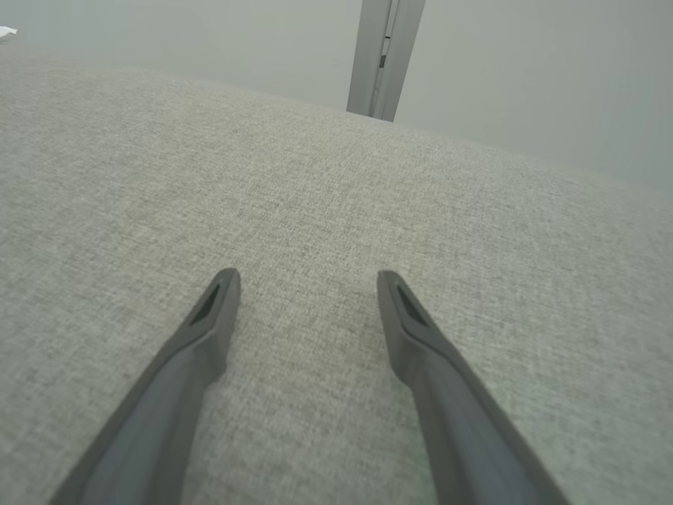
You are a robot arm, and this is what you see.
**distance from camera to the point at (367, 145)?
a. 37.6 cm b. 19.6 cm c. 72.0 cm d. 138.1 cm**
b

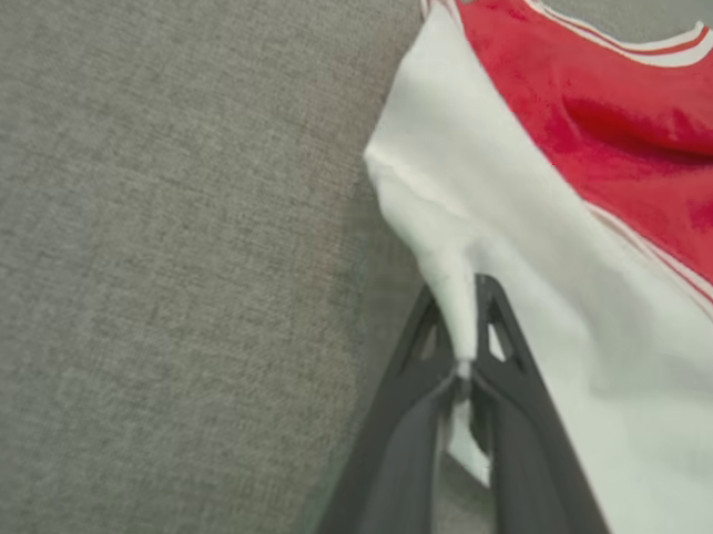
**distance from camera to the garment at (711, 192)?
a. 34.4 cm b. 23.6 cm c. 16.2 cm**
c

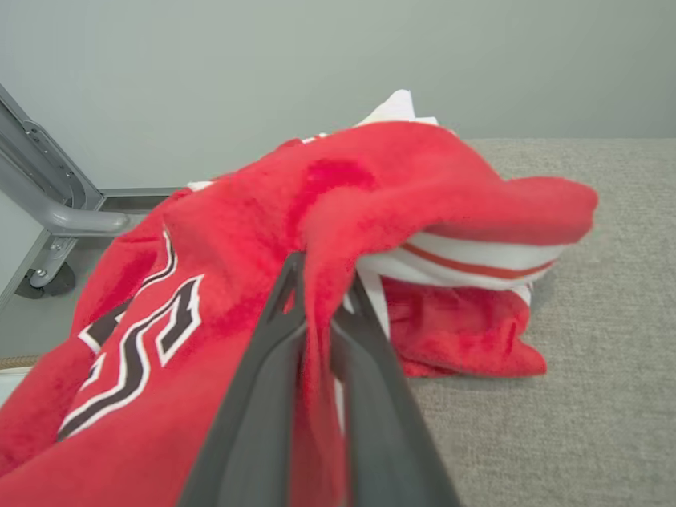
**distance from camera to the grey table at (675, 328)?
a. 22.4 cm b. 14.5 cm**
b

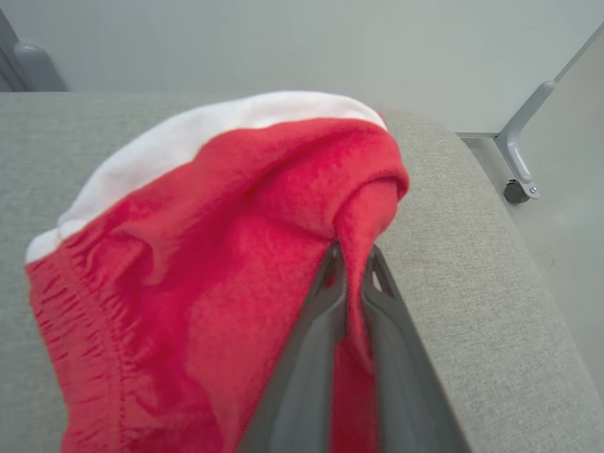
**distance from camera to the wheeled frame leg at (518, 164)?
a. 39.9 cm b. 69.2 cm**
b

